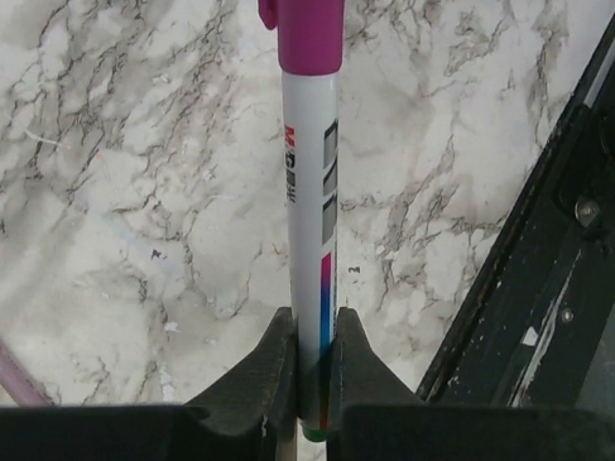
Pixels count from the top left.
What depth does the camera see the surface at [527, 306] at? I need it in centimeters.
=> It's about 40.8 centimeters away.
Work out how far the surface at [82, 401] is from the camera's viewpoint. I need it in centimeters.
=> 29.5 centimeters.
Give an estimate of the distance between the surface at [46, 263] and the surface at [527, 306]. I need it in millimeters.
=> approx 361 millimeters
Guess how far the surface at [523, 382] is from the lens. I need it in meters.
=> It's about 0.395 meters away.
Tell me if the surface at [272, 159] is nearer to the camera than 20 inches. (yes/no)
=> Yes.
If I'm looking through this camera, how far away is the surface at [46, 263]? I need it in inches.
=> About 11.8 inches from the camera.
